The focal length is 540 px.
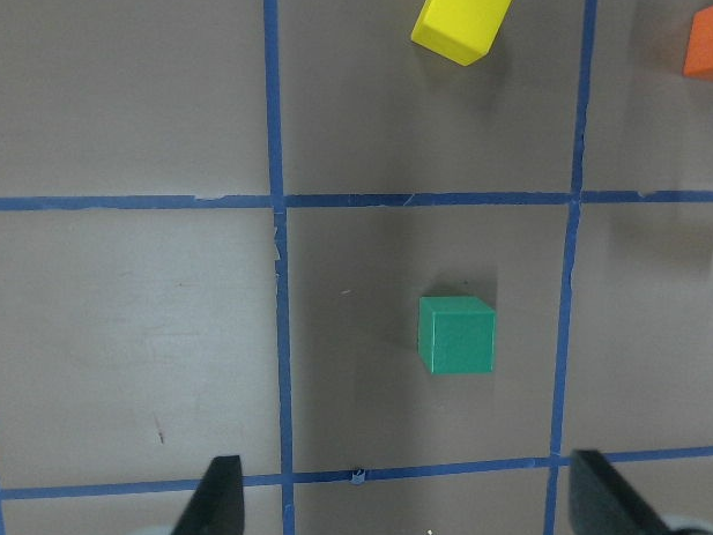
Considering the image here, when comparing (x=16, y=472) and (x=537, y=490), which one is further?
(x=537, y=490)

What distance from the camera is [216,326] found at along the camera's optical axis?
43.1cm

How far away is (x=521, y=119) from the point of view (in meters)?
0.42

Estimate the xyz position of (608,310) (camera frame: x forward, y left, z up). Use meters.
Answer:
(0.462, -0.218, -0.037)

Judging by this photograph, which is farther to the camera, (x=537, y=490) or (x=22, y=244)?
(x=537, y=490)

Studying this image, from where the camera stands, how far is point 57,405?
16.93 inches

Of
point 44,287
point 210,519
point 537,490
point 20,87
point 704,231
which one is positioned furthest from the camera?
point 537,490

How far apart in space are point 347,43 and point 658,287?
33.1 centimetres

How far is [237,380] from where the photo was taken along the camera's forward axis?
441mm

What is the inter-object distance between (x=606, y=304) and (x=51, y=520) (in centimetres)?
50.5

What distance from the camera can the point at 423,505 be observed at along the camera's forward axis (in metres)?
0.48

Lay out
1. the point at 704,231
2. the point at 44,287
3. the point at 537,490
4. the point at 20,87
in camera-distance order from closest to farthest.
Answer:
the point at 20,87 < the point at 44,287 < the point at 704,231 < the point at 537,490

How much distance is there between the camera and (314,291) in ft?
1.42

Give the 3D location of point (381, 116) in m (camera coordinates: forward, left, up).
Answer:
(0.412, -0.020, 0.116)

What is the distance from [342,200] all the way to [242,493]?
0.30m

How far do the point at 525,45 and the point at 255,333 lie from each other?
0.31 m

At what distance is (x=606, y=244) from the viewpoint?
450 millimetres

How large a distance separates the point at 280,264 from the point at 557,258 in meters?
0.23

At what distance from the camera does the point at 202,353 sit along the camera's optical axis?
434mm

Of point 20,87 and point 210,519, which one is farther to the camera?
point 20,87

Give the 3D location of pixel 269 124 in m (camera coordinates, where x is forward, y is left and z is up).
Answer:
(0.405, 0.065, 0.108)

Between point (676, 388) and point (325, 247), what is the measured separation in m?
0.34

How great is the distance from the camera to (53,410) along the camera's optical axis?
43.1 cm
